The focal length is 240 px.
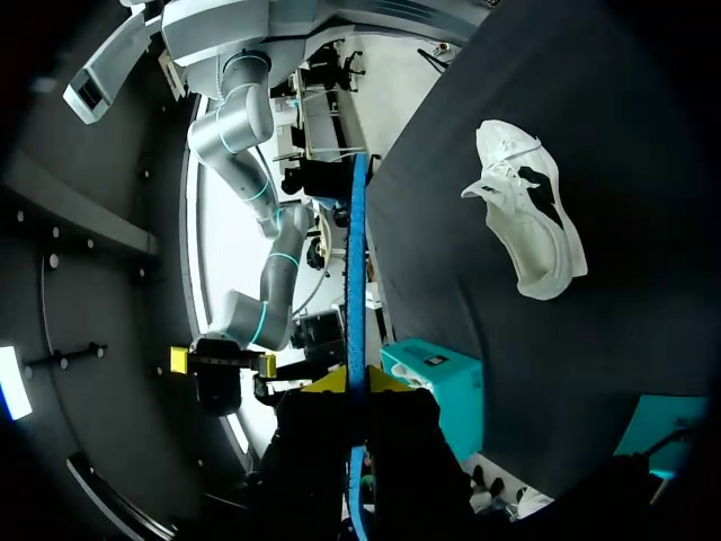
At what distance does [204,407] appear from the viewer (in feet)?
0.801

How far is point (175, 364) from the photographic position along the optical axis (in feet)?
0.567

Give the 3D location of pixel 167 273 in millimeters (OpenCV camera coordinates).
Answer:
(-2541, -38, 2410)

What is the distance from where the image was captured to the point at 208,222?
2.931 metres

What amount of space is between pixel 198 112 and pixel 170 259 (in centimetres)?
246.8

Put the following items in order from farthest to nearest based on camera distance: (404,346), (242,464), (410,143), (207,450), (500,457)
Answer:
(242,464), (207,450), (404,346), (410,143), (500,457)

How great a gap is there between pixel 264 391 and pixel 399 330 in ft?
6.178

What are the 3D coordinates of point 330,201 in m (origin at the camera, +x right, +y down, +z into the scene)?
(-0.271, -0.724, 2.214)

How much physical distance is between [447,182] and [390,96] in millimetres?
2065

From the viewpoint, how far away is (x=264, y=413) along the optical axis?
2898 mm

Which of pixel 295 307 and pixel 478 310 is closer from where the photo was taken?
pixel 478 310

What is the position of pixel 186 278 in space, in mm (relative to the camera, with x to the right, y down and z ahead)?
(-2210, 36, 2476)

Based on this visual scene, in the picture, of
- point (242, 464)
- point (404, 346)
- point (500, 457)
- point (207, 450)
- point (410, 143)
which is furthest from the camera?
point (242, 464)

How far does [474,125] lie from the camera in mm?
356

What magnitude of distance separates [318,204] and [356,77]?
1955mm

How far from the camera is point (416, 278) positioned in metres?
0.753

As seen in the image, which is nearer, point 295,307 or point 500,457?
point 500,457

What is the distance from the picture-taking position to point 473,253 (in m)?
0.470

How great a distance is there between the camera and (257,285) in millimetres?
3055

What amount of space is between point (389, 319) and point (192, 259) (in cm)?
277.9

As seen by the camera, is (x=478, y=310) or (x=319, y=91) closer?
(x=478, y=310)

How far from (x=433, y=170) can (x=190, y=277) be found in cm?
305.1

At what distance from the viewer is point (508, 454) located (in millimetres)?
373
